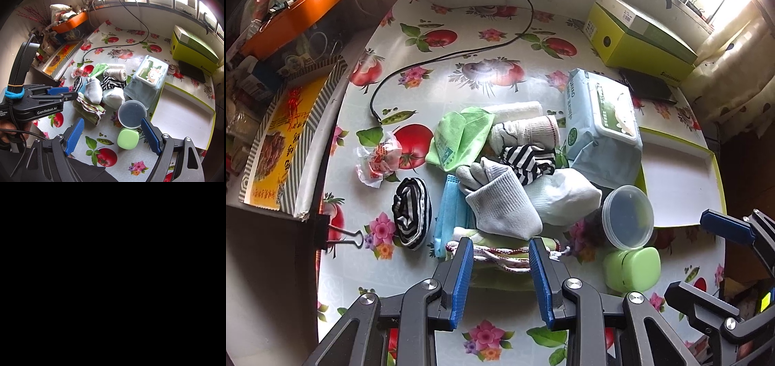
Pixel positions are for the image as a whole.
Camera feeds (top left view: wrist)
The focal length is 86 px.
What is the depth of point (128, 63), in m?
0.337
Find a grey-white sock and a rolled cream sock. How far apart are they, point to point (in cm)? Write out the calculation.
Grey-white sock: at (93, 91), depth ≈ 24.9 cm
Rolled cream sock: at (119, 73), depth ≈ 26.2 cm
Gap across the image ≈ 9.5 cm
Depth gap = 26.2 − 24.9 = 1.3 cm
Straight-line distance = √(gap across the image² + depth gap²) = √(9.5² + 1.3²) = 9.6 cm
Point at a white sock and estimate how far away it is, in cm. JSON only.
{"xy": [113, 97], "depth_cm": 23.4}
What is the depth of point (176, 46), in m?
0.244
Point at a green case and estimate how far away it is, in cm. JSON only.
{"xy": [128, 138], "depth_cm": 17.7}
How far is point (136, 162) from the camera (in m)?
0.191
